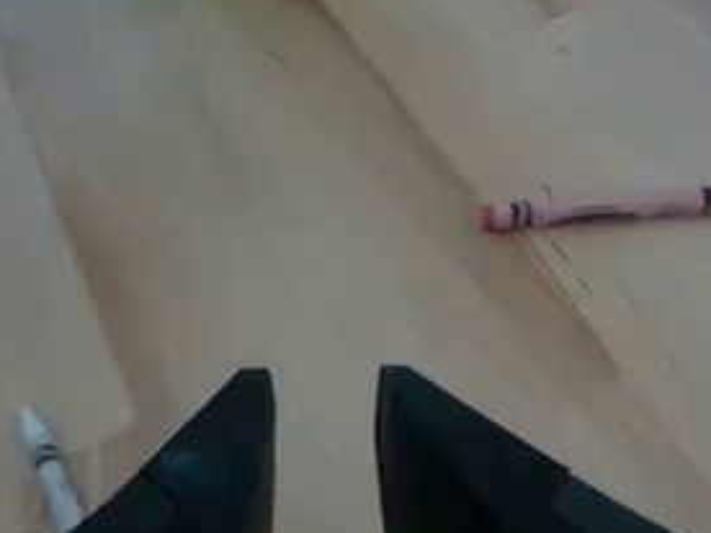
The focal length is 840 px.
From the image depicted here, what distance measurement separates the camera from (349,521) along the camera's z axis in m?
0.244

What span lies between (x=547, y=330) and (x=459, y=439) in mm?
196

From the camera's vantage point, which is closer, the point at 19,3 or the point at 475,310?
the point at 475,310

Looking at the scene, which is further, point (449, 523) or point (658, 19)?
point (658, 19)

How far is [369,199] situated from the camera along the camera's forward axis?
30.5 cm

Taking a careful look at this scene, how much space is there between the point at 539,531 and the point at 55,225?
0.279m

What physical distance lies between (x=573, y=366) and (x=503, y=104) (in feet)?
0.360

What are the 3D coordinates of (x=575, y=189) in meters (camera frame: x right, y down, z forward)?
(0.075, -0.027, 0.301)

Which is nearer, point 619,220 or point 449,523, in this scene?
point 449,523

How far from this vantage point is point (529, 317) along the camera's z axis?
275 millimetres

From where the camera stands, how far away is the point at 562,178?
304 mm

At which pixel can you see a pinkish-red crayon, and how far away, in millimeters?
(629, 202), 290 millimeters

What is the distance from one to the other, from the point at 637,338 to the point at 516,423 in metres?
0.047

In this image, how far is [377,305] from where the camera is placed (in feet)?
0.924

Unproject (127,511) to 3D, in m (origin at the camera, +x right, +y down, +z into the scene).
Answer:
(-0.018, 0.019, 0.064)

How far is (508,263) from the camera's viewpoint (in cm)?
28.6

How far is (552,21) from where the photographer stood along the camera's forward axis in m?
0.345

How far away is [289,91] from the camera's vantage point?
1.105ft
